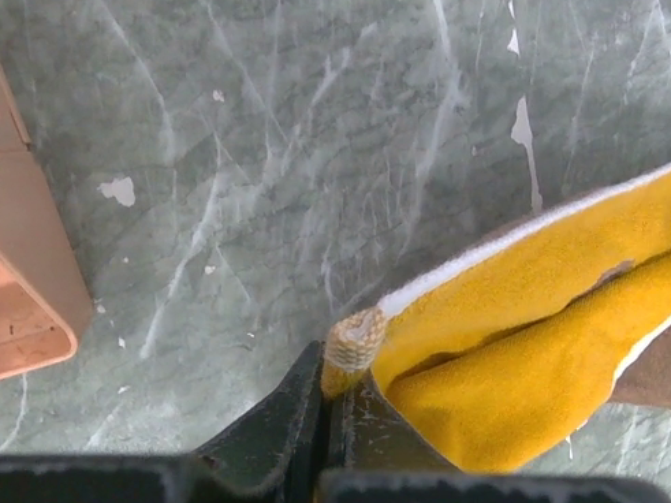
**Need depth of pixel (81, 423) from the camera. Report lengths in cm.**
24.8 centimetres.

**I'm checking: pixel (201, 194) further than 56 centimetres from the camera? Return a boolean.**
False

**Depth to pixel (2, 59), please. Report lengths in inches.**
8.6 inches.

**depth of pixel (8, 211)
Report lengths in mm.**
174 millimetres.

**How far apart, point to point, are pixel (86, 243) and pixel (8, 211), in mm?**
64 millimetres.

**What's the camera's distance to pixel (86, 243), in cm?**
23.7 centimetres.

